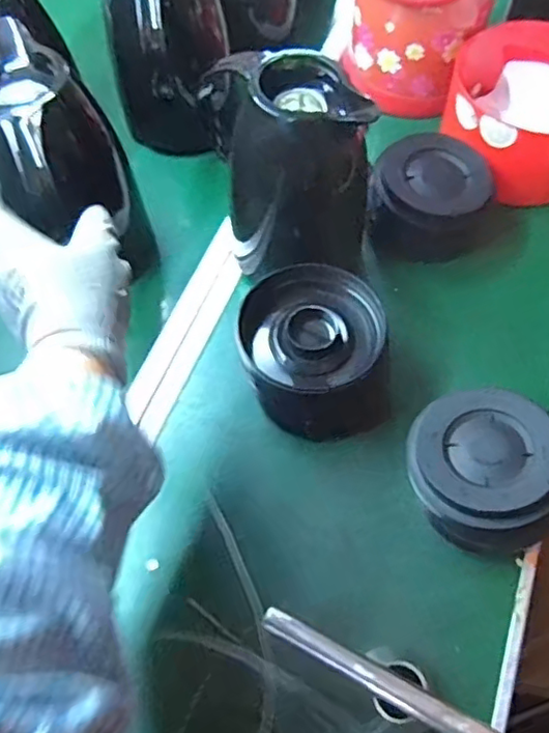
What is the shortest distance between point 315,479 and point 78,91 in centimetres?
37.1

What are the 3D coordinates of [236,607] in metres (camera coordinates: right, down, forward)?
(-0.028, 0.189, 0.500)

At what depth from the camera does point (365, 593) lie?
504 millimetres

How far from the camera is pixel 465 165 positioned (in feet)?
2.04

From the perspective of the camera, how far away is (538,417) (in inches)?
19.03

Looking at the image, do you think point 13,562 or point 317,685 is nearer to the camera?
point 13,562

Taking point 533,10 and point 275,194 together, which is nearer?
point 275,194

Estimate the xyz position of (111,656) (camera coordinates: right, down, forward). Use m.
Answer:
(-0.078, 0.142, 0.318)

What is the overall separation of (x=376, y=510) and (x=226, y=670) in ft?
0.56

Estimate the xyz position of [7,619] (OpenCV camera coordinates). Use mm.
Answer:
(-114, 110, 285)

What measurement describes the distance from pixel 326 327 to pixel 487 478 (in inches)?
7.04

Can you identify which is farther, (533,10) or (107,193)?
(533,10)

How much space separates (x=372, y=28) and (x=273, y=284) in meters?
0.36

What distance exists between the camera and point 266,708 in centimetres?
46.8

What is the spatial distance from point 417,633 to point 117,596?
23.4 centimetres

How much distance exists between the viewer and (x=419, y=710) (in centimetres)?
39.6

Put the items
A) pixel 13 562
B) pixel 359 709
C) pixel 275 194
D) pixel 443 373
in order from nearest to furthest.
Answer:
pixel 13 562, pixel 359 709, pixel 275 194, pixel 443 373

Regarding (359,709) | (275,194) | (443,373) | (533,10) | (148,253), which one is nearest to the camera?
(359,709)

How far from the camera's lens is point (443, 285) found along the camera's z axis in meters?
0.65

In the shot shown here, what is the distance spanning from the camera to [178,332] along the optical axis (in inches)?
24.04

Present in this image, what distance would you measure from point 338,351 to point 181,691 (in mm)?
282

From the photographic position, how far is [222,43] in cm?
66.1

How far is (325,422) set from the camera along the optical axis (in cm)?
56.2
